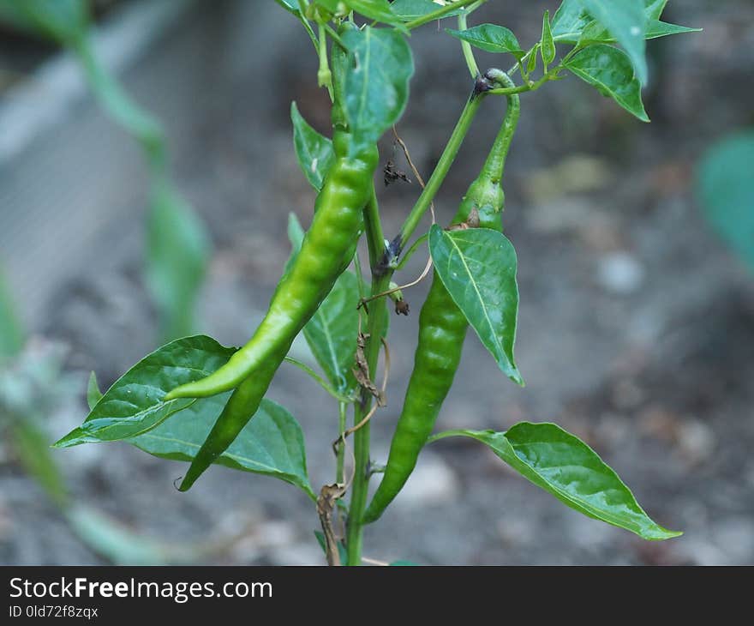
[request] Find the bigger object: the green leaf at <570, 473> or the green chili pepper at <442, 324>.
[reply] green chili pepper
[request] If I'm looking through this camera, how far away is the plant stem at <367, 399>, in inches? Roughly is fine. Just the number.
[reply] 15
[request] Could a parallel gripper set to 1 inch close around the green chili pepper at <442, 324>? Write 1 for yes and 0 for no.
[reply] 1
